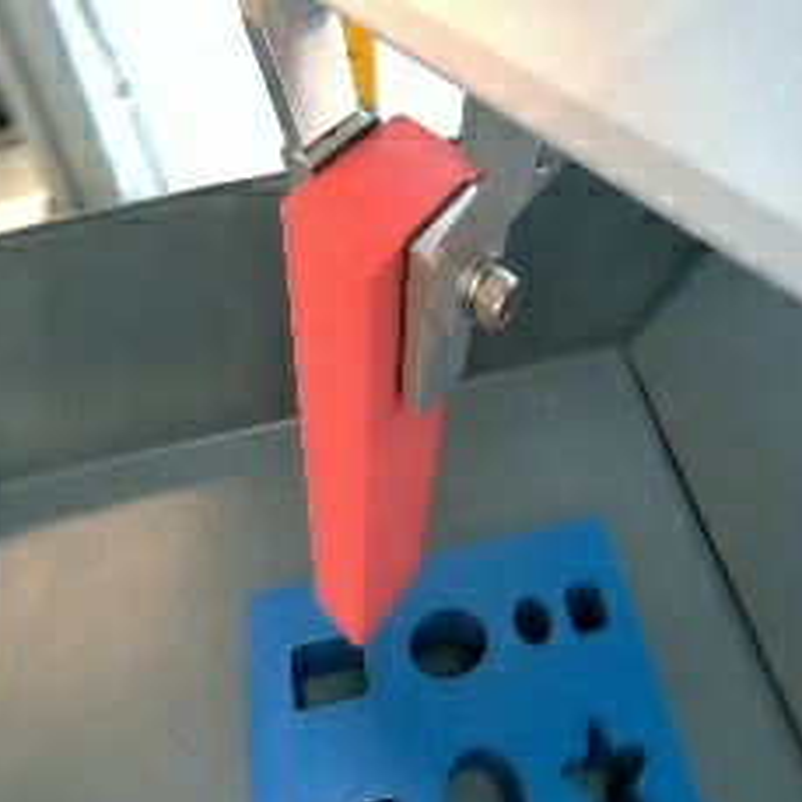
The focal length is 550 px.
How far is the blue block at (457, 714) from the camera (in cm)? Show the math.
Actual size ≈ 22.8 cm
Edge pixels: (251, 721), (664, 708)
Size in pixels = √((664 - 251)² + (721 - 708)²) = 413 px
Depth = focal length × actual size / size in pixels = 550 × 22.8 / 413 = 30.4 cm
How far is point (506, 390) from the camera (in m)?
0.456
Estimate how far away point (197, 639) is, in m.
0.380
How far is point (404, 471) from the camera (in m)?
0.166
